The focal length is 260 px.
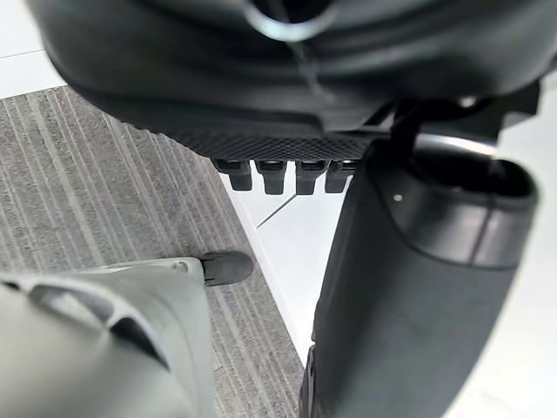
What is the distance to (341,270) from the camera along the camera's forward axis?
0.198 ft

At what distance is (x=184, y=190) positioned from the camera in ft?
1.923

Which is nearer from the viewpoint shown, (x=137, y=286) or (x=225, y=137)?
(x=225, y=137)

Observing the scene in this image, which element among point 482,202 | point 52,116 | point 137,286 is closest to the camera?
point 482,202

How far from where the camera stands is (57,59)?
0.153ft

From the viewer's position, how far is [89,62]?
0.047 m

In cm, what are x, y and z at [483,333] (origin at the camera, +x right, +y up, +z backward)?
(3.7, -2.1, -4.9)

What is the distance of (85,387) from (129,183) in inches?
22.72

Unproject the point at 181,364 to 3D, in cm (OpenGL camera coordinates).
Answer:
(-5.3, -6.9, -12.6)

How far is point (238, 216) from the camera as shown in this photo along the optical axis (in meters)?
0.615

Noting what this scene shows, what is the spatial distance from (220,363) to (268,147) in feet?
1.953

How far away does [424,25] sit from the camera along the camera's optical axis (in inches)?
1.54

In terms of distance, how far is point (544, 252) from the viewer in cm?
12.5

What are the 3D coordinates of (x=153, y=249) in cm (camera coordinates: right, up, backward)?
(-28.9, -5.9, -55.1)

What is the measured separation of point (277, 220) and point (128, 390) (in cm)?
31.6

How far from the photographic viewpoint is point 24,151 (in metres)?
0.504

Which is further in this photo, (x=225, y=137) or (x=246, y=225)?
(x=246, y=225)

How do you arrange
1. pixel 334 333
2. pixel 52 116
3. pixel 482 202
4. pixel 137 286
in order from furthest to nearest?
pixel 52 116, pixel 137 286, pixel 334 333, pixel 482 202

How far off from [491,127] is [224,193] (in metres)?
0.600

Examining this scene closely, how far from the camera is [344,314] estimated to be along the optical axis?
0.060 metres

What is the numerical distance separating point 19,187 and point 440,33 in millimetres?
710

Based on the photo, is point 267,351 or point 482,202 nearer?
point 482,202

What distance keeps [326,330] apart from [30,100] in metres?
0.750
